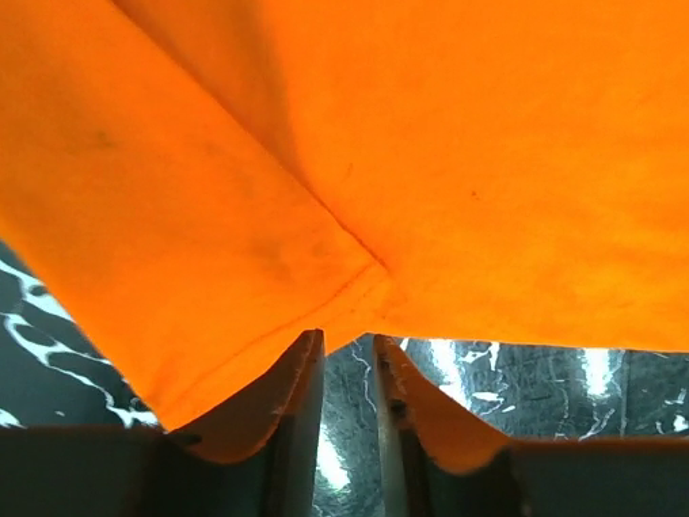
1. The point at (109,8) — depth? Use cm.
13.2cm
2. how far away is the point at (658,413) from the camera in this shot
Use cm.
26.8cm
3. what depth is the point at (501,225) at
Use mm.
188mm
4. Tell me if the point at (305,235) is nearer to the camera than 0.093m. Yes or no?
No
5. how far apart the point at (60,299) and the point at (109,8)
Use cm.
9.0cm
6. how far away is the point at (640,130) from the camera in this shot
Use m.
0.177m
